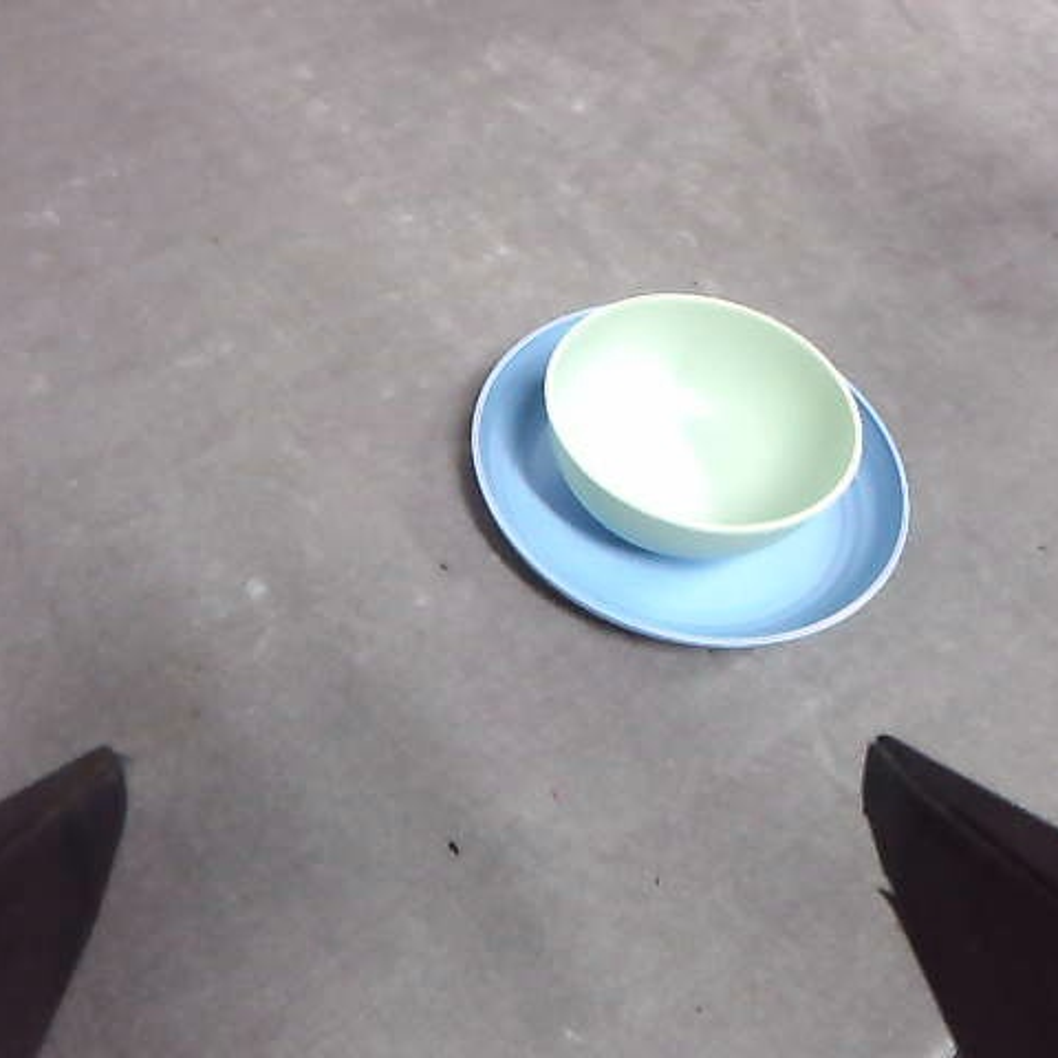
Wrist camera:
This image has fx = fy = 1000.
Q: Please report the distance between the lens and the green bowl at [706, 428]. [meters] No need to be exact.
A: 0.49 meters
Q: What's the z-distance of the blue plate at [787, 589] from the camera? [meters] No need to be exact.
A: 0.44 meters
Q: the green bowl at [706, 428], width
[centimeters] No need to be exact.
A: 13 centimeters
